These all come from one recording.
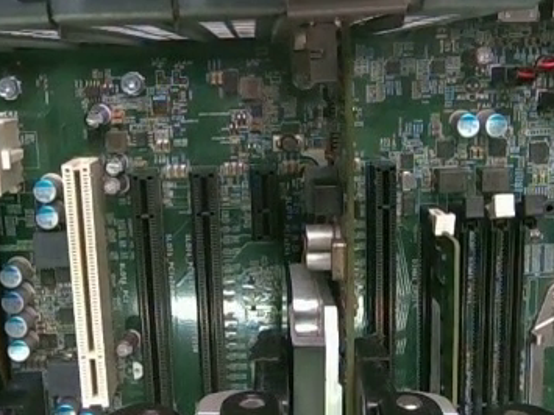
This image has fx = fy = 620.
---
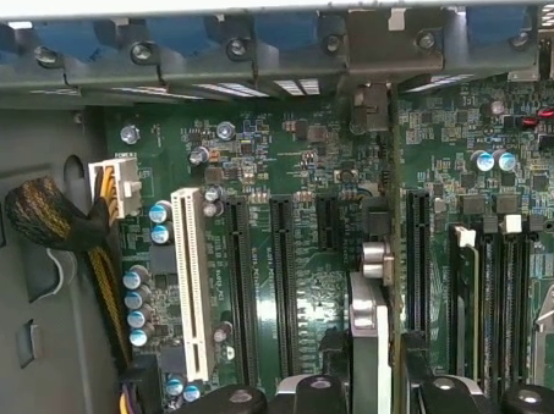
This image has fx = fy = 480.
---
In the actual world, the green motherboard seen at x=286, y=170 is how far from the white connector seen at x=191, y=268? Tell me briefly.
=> Around 5.9 cm.
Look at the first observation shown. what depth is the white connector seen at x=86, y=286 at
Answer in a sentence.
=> The camera is 20.7 cm from the white connector seen at x=86, y=286.
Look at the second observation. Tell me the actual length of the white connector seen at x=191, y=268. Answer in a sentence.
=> I make the white connector seen at x=191, y=268 about 8.7 cm.
